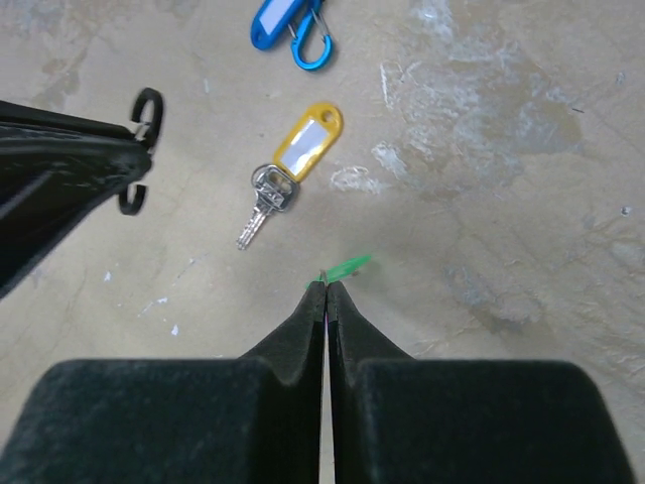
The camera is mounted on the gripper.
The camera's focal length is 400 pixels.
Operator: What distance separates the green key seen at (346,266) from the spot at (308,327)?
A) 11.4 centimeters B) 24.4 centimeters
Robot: A
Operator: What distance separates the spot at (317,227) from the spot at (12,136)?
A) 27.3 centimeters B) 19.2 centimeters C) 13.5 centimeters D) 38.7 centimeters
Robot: C
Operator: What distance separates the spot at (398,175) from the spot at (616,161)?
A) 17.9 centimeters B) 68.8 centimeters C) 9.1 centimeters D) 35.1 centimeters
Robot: C
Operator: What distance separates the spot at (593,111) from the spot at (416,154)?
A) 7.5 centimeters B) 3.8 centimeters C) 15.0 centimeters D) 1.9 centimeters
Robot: A
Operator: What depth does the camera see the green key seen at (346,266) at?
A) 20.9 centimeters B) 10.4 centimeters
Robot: A
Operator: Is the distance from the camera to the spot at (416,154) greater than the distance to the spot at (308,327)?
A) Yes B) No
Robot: A
